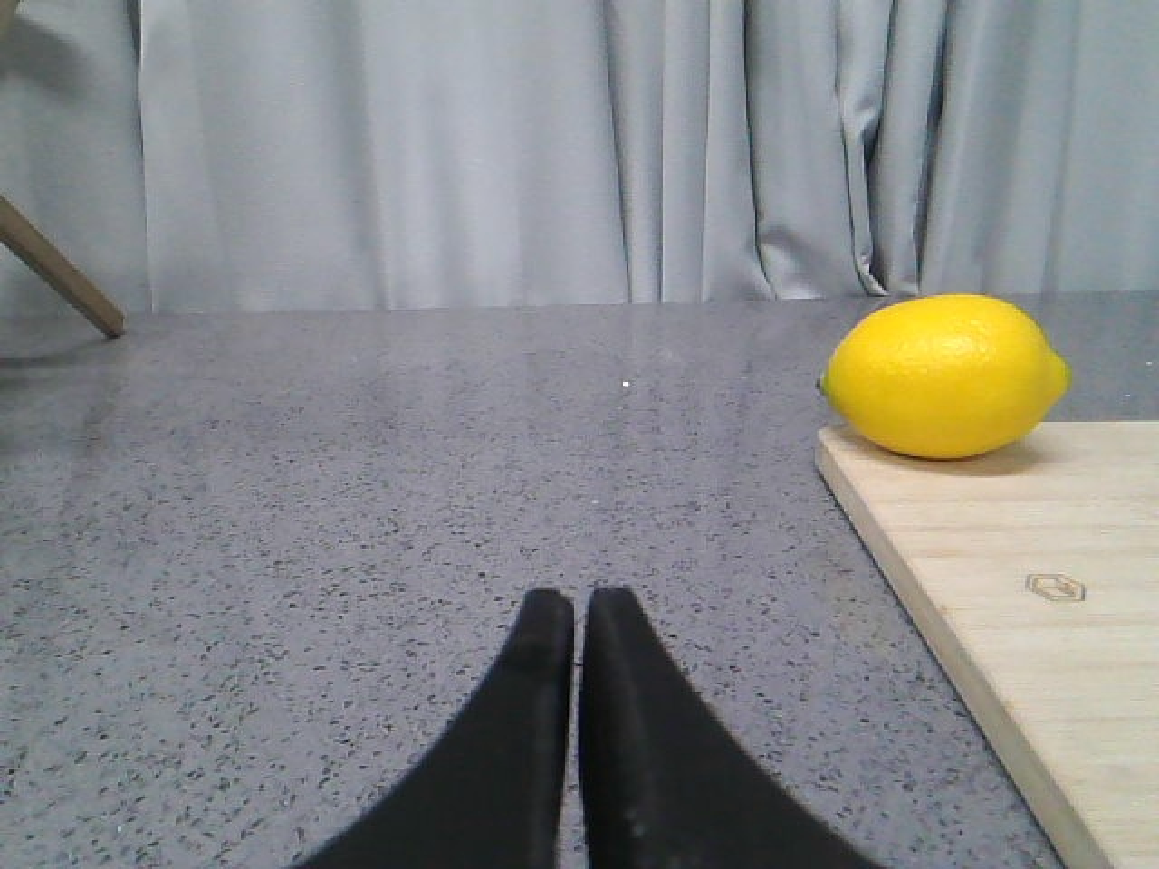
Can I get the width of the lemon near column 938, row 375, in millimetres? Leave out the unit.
73

